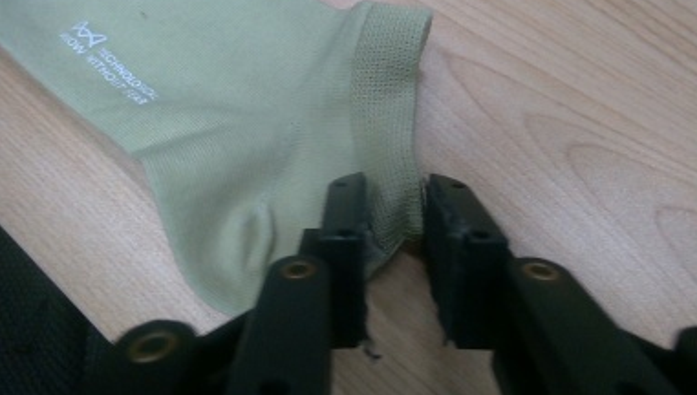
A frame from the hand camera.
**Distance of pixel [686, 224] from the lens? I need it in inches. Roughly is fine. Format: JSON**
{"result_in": 4}

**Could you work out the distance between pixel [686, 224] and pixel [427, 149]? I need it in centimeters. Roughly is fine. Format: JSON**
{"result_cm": 8}

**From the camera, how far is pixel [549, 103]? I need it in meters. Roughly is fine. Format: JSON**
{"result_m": 0.12}

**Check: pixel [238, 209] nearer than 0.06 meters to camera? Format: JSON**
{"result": false}

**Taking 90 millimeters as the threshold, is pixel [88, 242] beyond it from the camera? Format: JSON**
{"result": true}

